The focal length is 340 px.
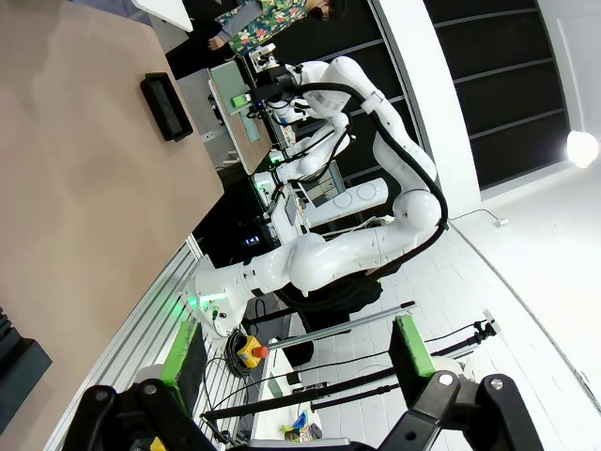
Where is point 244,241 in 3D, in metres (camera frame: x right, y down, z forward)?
(-0.439, 0.088, 2.682)

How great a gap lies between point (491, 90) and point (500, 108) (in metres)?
0.308

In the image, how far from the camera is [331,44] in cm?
407.7

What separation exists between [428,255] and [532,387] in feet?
7.846

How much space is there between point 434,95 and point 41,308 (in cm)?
467.7

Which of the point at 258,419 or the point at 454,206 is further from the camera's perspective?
the point at 454,206

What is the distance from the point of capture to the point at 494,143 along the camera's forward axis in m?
4.499

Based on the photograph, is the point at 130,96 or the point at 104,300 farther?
the point at 130,96

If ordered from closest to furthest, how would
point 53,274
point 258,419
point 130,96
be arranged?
point 53,274 < point 130,96 < point 258,419

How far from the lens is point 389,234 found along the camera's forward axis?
835mm

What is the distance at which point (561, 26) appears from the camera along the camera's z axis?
131.38 inches

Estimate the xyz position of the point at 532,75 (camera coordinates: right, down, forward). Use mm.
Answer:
(3653, -2430, 4035)

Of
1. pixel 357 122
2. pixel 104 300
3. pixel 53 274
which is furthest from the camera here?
pixel 357 122

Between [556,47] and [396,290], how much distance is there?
4.663 meters

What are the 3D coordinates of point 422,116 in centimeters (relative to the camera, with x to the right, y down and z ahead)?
(162.6, -151.2, 415.2)

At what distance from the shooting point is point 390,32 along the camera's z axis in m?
3.807

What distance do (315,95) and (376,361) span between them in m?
2.801

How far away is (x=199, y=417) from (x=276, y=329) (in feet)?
7.759

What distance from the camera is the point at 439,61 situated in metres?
3.866

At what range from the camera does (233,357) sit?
97.9cm

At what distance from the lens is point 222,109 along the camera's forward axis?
1.731m

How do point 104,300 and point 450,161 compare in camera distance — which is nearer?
point 104,300

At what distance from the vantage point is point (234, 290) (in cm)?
92.9
